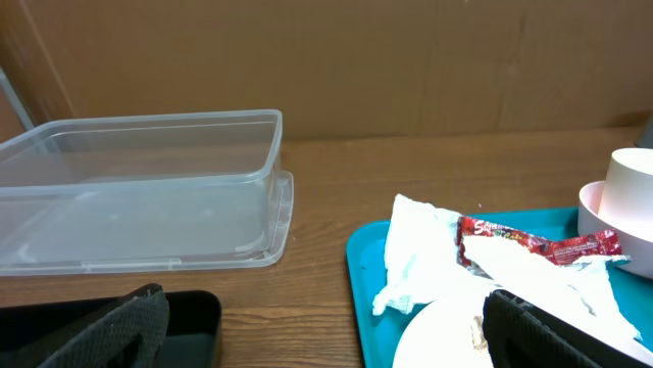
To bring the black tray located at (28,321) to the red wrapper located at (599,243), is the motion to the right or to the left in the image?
right
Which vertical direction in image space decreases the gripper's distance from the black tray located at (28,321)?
down
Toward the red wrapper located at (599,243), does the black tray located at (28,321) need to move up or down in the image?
up
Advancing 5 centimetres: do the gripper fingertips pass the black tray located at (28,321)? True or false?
False.
